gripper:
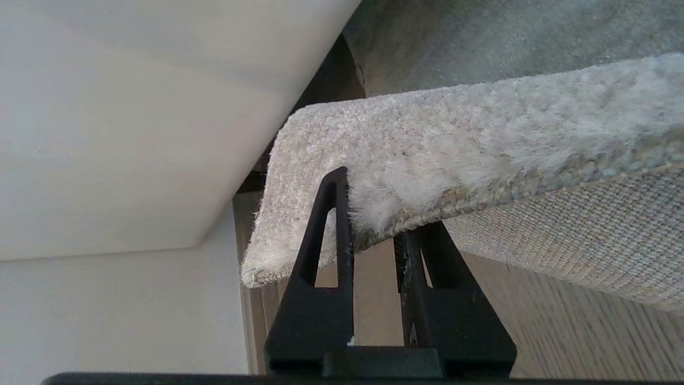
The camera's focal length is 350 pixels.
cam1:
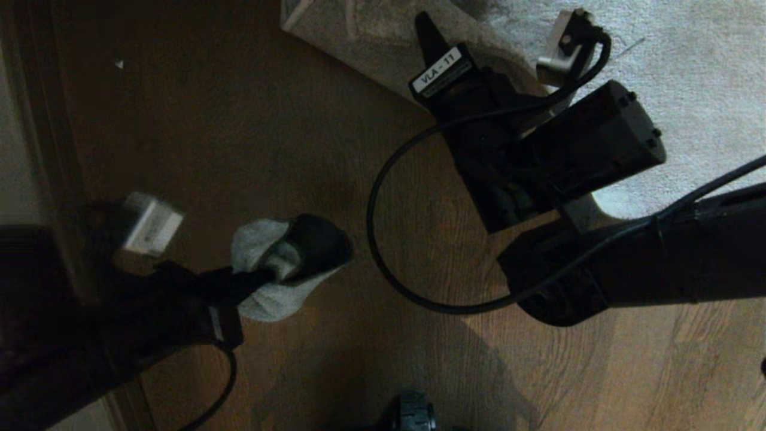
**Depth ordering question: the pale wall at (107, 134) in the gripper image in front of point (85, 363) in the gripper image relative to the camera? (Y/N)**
Y.

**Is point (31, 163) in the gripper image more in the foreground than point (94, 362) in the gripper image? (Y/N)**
Y.

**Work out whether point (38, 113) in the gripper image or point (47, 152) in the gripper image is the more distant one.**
Point (47, 152) in the gripper image.

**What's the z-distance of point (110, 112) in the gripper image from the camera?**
33.4 cm.

